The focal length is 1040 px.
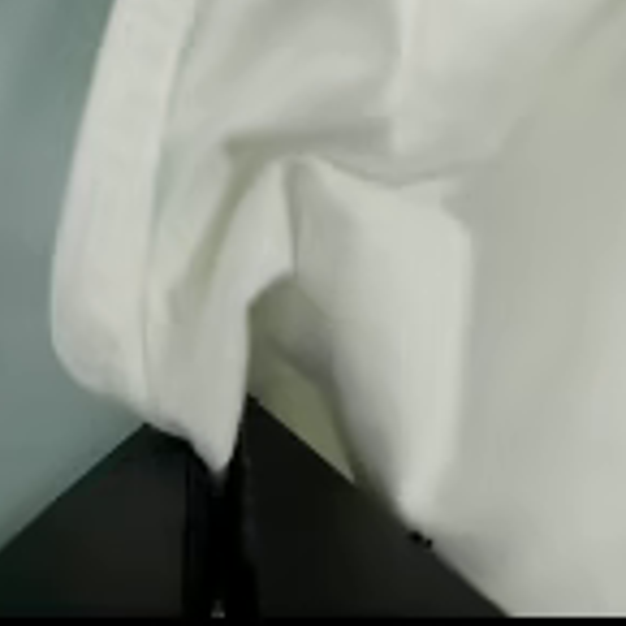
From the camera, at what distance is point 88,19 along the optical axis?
0.487ft

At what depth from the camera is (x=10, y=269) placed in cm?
15.6

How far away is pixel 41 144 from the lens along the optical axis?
15.2 centimetres

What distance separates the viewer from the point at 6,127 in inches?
5.87

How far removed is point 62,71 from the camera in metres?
0.149

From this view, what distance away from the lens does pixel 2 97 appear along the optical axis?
14.7 centimetres
